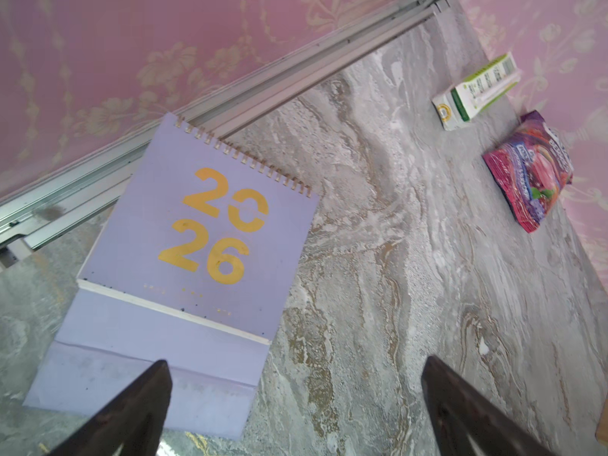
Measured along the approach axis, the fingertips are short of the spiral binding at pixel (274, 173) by 17 centimeters.
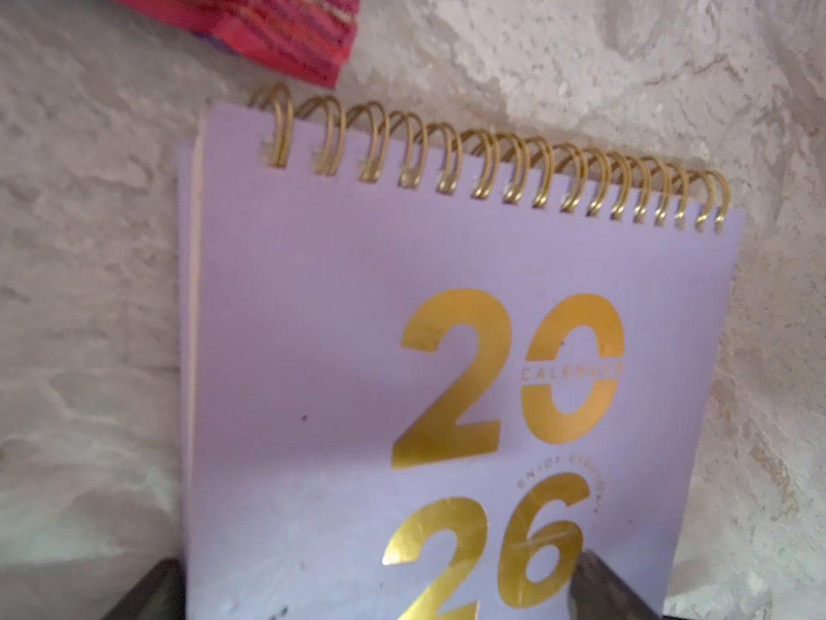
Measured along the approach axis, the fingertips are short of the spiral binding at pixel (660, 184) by 7 centimeters.
